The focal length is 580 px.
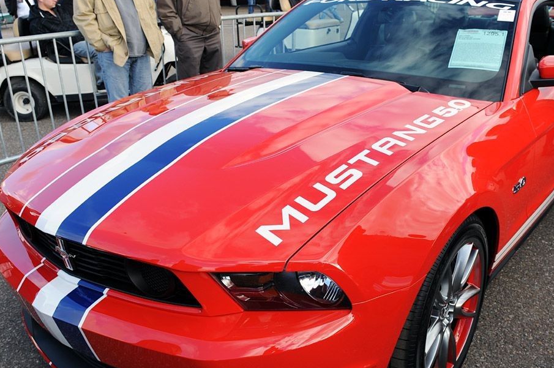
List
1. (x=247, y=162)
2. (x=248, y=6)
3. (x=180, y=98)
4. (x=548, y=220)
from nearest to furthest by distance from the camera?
(x=247, y=162)
(x=180, y=98)
(x=548, y=220)
(x=248, y=6)

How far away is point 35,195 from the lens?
2.11 metres

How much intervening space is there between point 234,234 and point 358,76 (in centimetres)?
148

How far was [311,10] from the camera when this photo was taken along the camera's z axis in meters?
3.59

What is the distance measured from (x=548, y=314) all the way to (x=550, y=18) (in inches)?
76.8

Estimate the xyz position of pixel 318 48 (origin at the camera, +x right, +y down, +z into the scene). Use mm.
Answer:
(238, -782, 3369)

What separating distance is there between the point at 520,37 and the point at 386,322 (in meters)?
1.75

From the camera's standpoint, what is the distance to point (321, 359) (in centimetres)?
169

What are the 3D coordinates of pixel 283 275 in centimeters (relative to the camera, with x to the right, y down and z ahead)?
(2, 27, 169)

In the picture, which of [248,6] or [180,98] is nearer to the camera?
[180,98]

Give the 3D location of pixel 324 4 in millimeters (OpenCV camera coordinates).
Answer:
(287, -1082, 3537)

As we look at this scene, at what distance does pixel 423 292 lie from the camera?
1.90m

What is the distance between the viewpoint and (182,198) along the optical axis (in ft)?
6.24

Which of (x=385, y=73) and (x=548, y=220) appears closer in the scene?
(x=385, y=73)

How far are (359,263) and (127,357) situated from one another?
769 millimetres

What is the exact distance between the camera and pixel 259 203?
185 centimetres

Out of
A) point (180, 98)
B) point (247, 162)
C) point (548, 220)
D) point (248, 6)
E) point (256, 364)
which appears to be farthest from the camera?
point (248, 6)

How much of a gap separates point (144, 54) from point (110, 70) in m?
0.35

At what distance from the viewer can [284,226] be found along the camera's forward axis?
1.75m

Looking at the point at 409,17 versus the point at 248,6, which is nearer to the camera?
the point at 409,17

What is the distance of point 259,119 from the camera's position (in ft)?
7.98

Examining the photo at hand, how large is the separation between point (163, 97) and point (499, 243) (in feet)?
5.79

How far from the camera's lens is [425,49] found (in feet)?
9.54
